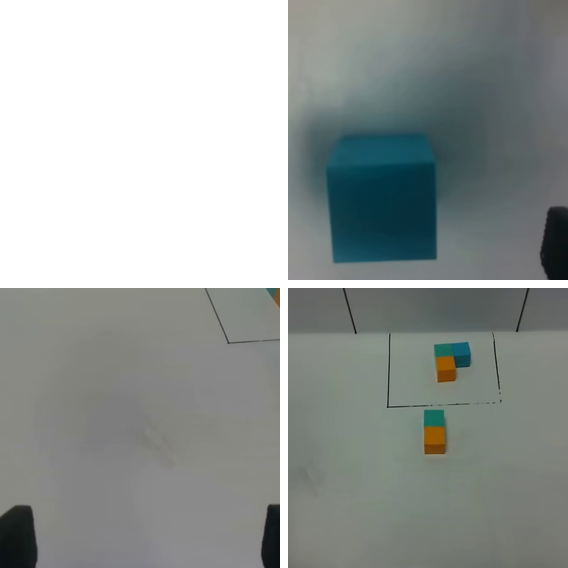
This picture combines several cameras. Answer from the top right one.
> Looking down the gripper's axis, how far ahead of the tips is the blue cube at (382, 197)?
0.4 in
